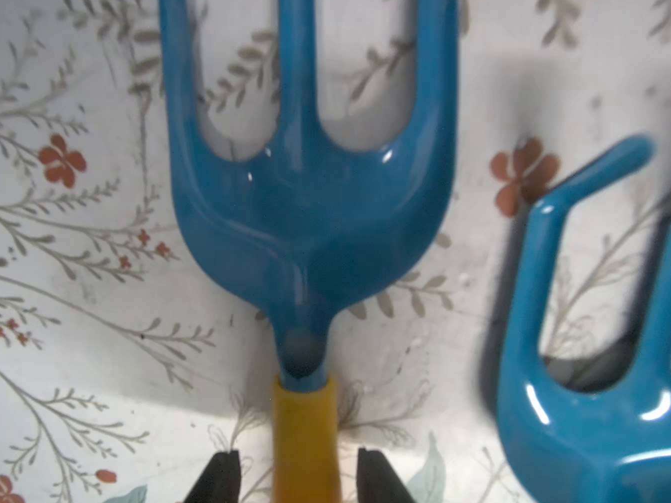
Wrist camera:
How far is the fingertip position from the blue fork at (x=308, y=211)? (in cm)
About 7 centimeters.

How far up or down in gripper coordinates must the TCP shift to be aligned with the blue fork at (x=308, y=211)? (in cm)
Up: 6 centimeters.

